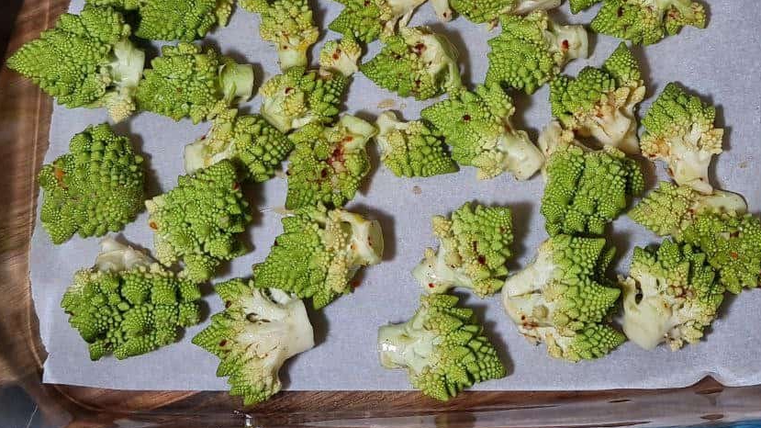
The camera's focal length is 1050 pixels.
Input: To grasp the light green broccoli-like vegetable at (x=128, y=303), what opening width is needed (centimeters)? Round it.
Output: 5 cm wide.
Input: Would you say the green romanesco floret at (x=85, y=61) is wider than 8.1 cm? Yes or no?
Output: no
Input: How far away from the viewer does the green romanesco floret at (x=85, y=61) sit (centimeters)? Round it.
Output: 38 cm or so.
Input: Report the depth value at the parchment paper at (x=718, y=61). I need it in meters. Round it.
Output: Estimated at 0.39 m.
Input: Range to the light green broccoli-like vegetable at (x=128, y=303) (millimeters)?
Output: Roughly 367 mm from the viewpoint.
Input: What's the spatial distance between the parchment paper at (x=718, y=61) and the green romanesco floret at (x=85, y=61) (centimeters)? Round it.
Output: Roughly 23 cm in a straight line.
